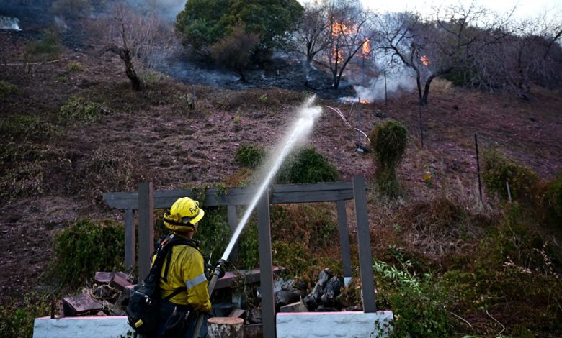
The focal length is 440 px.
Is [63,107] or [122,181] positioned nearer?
[122,181]

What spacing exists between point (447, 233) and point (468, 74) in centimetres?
1976

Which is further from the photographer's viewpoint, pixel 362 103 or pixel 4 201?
pixel 362 103

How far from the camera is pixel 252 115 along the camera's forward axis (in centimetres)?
1698

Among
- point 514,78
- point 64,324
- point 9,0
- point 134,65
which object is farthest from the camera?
point 9,0

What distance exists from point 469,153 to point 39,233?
14.0 m

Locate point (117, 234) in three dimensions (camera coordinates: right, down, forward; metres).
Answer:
(-2.99, 1.19, 7.99)

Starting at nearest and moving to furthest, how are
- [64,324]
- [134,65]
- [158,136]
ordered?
[64,324], [158,136], [134,65]

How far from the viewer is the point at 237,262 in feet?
23.2

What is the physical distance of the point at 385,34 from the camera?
20531 mm

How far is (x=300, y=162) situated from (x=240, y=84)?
11.1 m

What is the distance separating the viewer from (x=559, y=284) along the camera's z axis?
5922 mm

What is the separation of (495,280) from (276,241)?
3631mm

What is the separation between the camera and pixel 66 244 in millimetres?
7750

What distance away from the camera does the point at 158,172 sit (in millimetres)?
12000

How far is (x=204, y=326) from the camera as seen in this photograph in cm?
439

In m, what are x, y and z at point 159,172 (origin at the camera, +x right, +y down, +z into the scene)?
(-3.33, 0.11, 12.02)

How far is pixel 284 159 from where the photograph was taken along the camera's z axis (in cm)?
1202

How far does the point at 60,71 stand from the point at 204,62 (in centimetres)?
742

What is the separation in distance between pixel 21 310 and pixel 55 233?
300cm

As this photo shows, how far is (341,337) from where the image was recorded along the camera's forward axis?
5.04m

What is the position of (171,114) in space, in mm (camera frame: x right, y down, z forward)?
(-4104, -2032, 16359)

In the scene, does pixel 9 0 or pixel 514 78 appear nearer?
pixel 514 78
